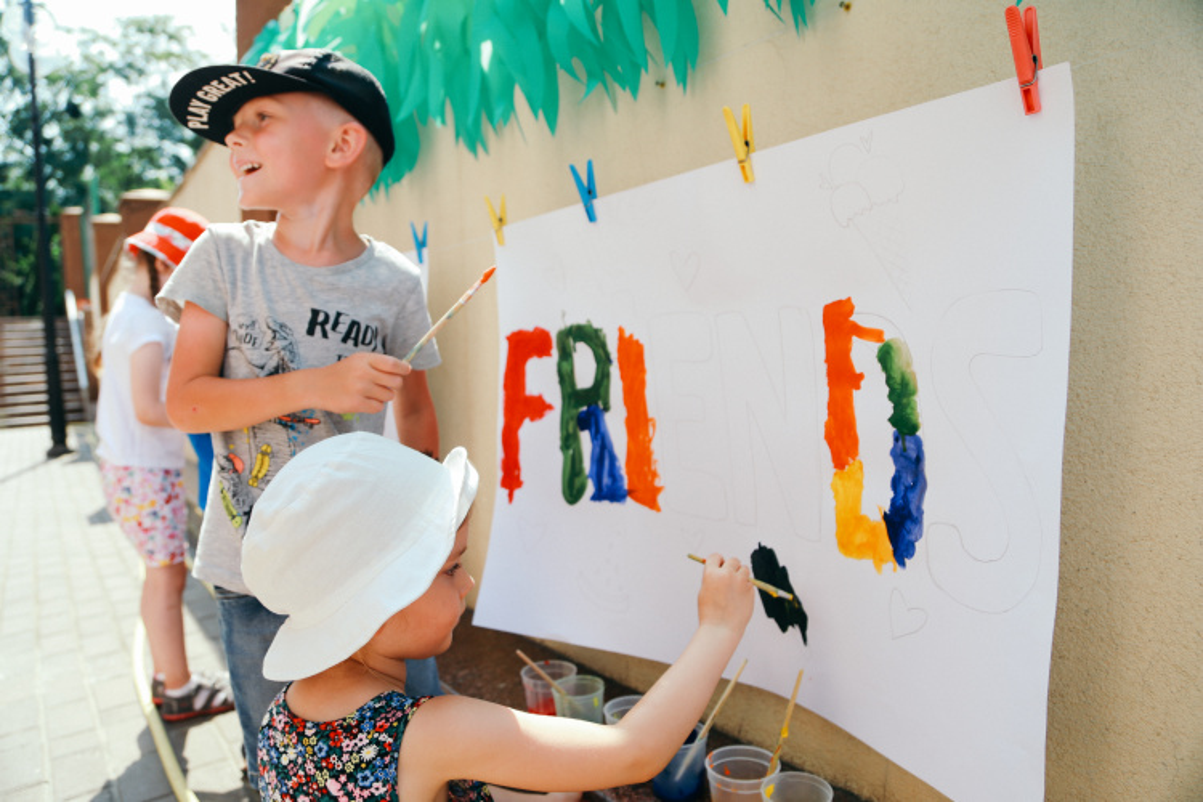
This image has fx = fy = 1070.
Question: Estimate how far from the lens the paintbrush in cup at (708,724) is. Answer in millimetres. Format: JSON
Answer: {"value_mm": 1083}

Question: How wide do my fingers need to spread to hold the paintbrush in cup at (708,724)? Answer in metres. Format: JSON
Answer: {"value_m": 0.008}

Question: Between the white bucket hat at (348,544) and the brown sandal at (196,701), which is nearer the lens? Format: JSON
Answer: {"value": "white bucket hat"}

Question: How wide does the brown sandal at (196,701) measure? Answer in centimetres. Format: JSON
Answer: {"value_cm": 5.9}

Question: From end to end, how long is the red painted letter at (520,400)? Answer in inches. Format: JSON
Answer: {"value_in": 9.0}

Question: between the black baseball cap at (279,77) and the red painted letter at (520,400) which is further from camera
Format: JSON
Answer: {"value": "red painted letter"}

